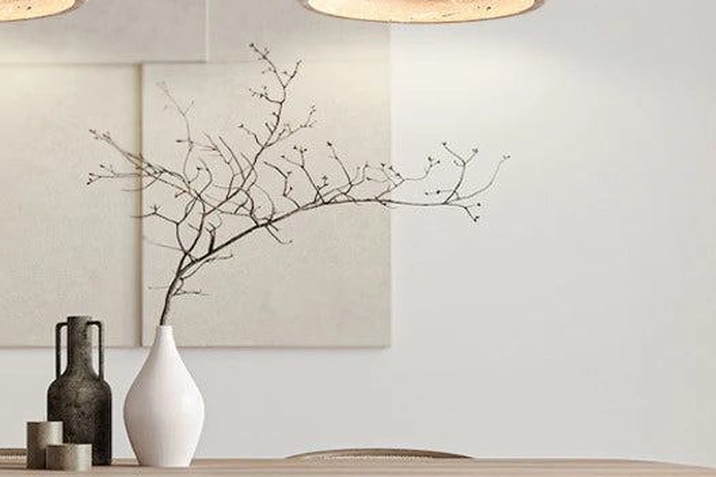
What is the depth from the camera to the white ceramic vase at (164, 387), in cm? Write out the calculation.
Opposite edges: (164, 325), (163, 468)
True span across the line of sight ≈ 25.9 cm
Span in pixels = √((164 - 163)² + (468 - 325)²) = 143 px
Focal length ≈ 1560 px
Depth = focal length × true span / span in pixels = 1560 × 25.9 / 143 = 282.5 cm
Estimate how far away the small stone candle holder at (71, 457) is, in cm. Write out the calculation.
Opposite edges: (45, 456), (92, 458)
True span across the line of sight ≈ 8.3 cm
Span in pixels = √((92 - 45)² + (458 - 456)²) = 47 px
Depth = focal length × true span / span in pixels = 1560 × 8.3 / 47 = 275.5 cm
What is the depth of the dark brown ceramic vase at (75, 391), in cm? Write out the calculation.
Opposite edges: (93, 318), (93, 463)
True span across the line of sight ≈ 26.5 cm
Span in pixels = 463 - 318 = 145 px
Depth = focal length × true span / span in pixels = 1560 × 26.5 / 145 = 285.1 cm
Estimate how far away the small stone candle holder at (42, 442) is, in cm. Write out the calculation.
Opposite edges: (44, 420), (44, 469)
True span across the line of sight ≈ 8.8 cm
Span in pixels = 469 - 420 = 49 px
Depth = focal length × true span / span in pixels = 1560 × 8.8 / 49 = 280.2 cm
